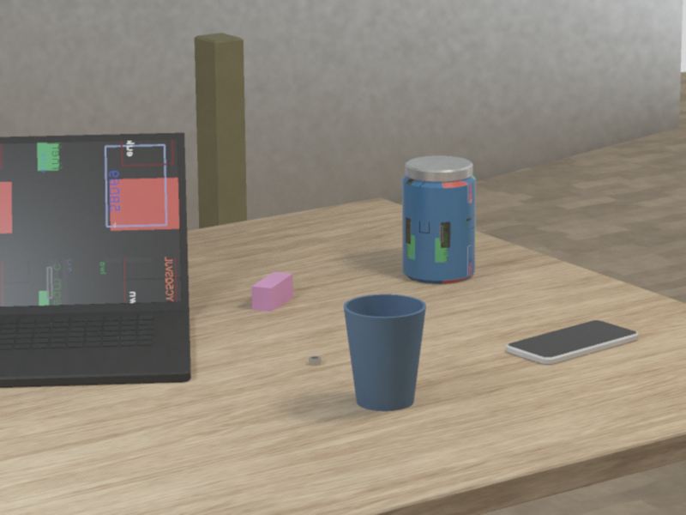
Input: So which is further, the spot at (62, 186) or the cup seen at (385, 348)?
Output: spot at (62, 186)
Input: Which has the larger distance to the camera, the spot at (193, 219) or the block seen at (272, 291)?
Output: spot at (193, 219)
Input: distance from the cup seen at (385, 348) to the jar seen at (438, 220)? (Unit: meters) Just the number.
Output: 0.47
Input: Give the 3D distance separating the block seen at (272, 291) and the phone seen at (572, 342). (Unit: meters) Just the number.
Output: 0.37
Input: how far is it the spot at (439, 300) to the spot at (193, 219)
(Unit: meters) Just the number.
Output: 3.73
